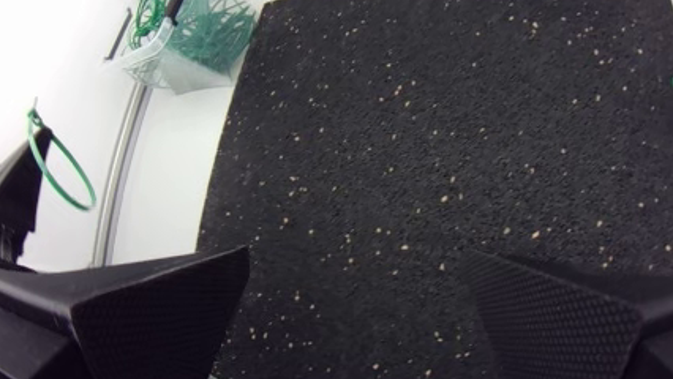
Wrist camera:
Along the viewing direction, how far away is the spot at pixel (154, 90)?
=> Roughly 733 mm.
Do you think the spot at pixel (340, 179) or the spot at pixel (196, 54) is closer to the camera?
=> The spot at pixel (340, 179).
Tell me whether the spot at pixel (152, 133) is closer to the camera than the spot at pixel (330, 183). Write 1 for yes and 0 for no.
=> 0
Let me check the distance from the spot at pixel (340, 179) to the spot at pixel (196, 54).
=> Roughly 290 mm.
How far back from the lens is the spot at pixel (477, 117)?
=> Roughly 321 mm.
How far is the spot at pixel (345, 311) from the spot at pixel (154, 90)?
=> Roughly 672 mm.
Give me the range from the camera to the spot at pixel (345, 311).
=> Roughly 354 mm.
